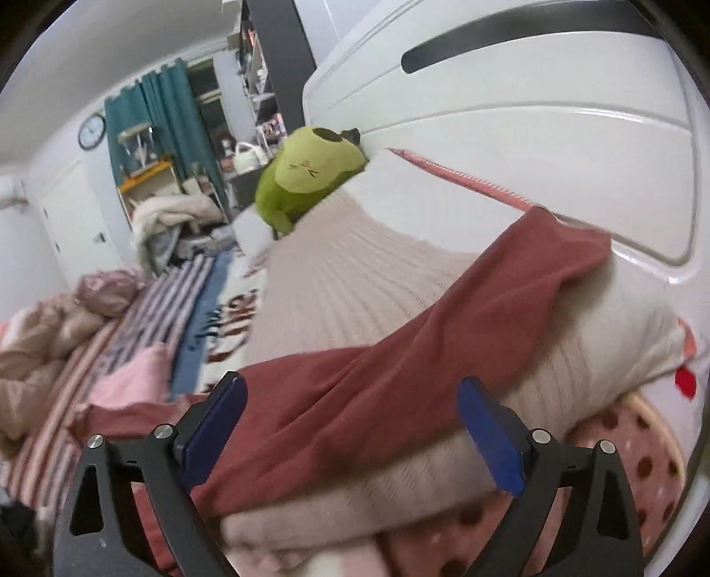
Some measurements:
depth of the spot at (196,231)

about 161 cm

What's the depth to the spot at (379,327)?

about 21 cm

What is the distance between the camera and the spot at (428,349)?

about 14 cm

